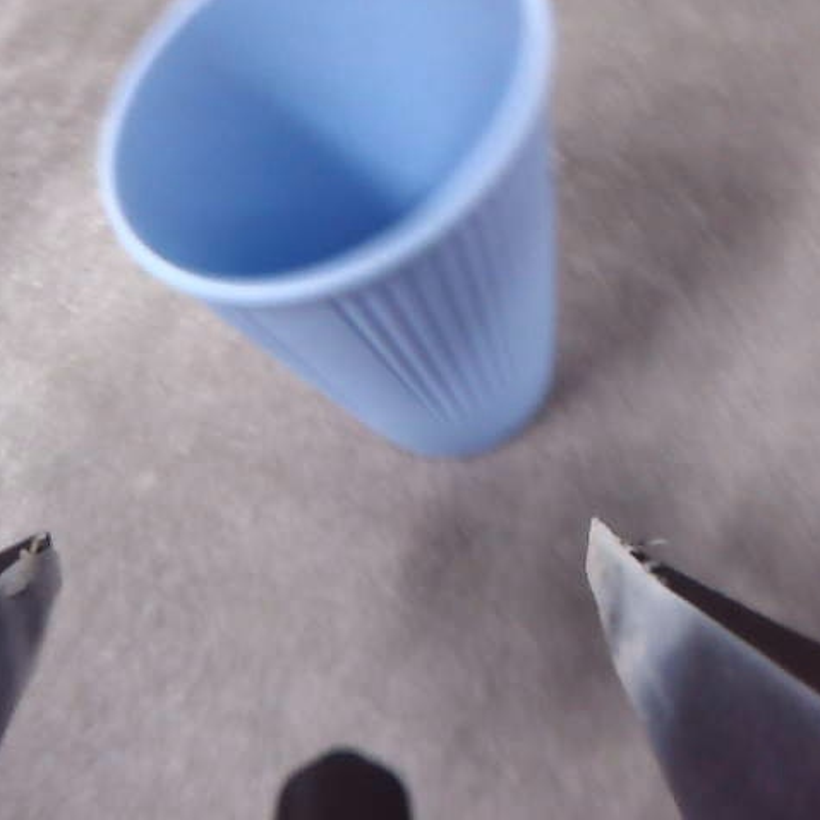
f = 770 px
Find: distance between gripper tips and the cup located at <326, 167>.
The straight-line distance between the gripper tips and the cup located at <326, 167> is 4 inches.
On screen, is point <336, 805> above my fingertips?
No.
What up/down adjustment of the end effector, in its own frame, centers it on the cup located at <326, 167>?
The gripper's vertical error to the cup located at <326, 167>, expressed in its own frame, is 2 inches up.
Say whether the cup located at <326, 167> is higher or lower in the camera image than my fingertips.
The cup located at <326, 167> is higher in the camera image.
